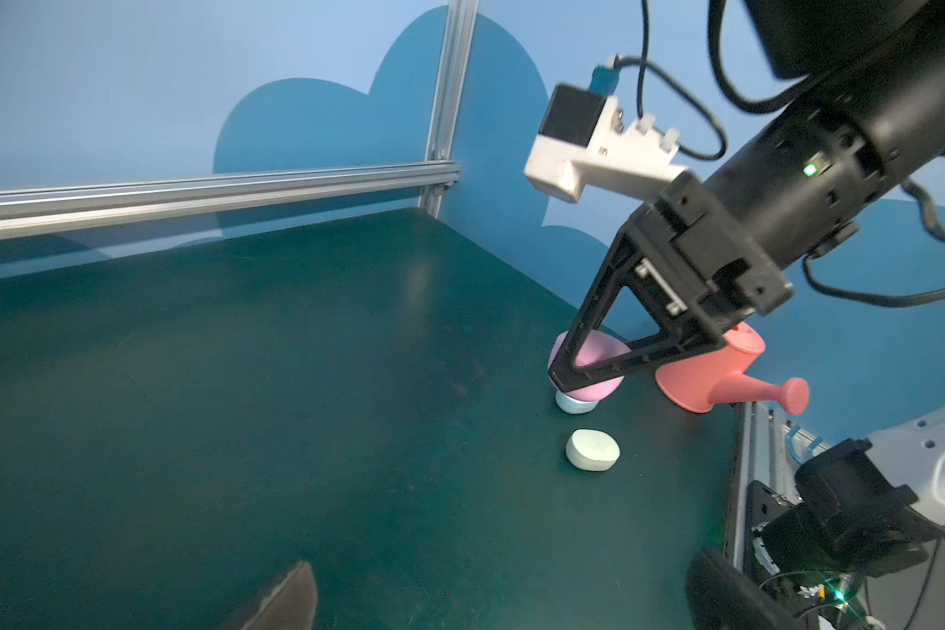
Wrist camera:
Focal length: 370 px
Q1. Camera distance of the cream case? Use mm.
A1. 400 millimeters

Q2. Please tell me the depth of the pink watering can as seen from the camera. Use mm.
A2. 505 millimeters

Q3. How long is the cream case at its longest point? Use mm.
A3. 62 millimeters

Q4. How far off is the pink watering can seen at x=715, y=382 from the cream case seen at x=593, y=450? Use mm.
A4. 231 millimeters

